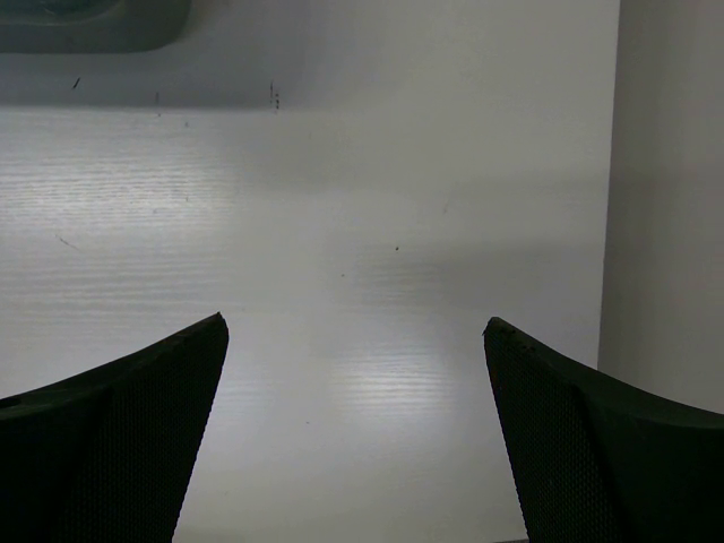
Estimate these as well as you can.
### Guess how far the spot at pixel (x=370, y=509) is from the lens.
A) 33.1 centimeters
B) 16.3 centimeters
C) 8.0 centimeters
A) 33.1 centimeters

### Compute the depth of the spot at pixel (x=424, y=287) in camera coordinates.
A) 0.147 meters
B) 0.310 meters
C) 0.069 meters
B) 0.310 meters

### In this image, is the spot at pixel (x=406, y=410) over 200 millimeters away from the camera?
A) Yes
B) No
A) Yes

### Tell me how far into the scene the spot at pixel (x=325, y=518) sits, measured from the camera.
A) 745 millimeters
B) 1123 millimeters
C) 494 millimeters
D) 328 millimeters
D) 328 millimeters

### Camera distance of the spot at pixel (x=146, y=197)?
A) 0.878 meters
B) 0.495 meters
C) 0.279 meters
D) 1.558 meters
C) 0.279 meters

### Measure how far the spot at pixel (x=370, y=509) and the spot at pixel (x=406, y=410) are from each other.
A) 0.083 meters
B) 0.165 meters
A) 0.083 meters

